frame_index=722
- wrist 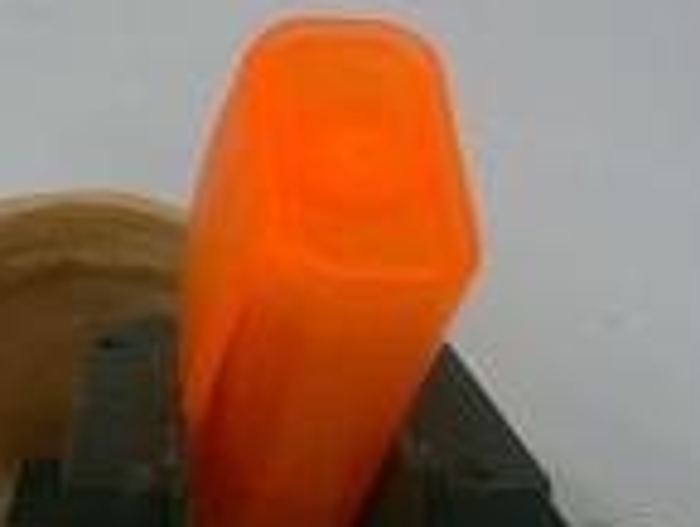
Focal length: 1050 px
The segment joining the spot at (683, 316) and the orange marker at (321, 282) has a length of 15.5 cm.
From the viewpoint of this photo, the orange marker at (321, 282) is 6.9 cm away.
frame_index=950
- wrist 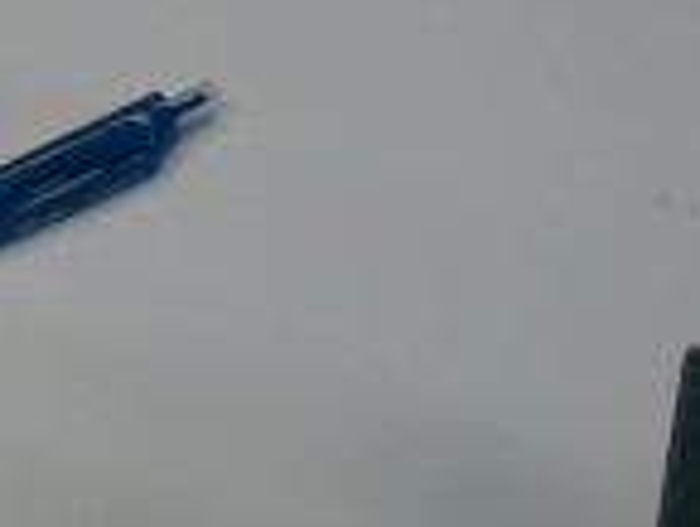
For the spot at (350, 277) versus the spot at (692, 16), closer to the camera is the spot at (350, 277).
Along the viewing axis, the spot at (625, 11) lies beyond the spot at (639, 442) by 6.9 cm.
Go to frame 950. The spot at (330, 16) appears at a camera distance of 25.3 cm.
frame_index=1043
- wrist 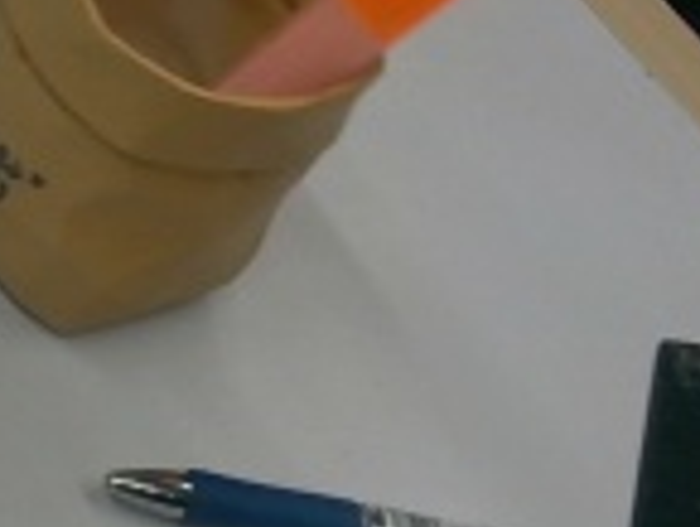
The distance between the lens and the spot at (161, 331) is 23.5 cm.
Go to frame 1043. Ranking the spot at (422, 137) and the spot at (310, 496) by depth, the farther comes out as the spot at (422, 137).
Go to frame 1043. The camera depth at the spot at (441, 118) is 33.5 cm.
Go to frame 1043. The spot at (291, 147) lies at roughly 19.1 cm from the camera.
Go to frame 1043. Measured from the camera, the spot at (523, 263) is 31.3 cm away.
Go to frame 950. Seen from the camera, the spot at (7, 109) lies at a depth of 23.7 cm.
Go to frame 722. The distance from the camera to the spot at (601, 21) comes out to 25.2 cm.
